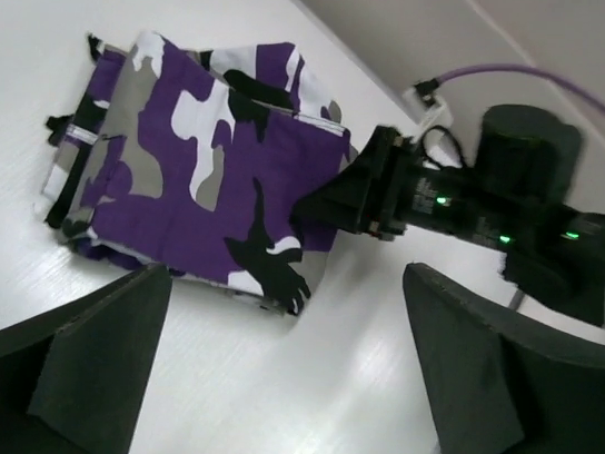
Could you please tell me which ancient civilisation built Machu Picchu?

Machu Picchu was built by the Inca civilisation in the fifteenth century.

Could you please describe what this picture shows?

A folded piece of camouflage fabric in purple, black, grey and white lies on a pale surface, with a black robotic arm reaching over it from the right and two dark gripper fingers at the bottom edges.

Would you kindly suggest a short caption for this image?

Robot arm handling folded cloth

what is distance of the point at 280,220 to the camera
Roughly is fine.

0.42 m

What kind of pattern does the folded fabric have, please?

A camouflage pattern

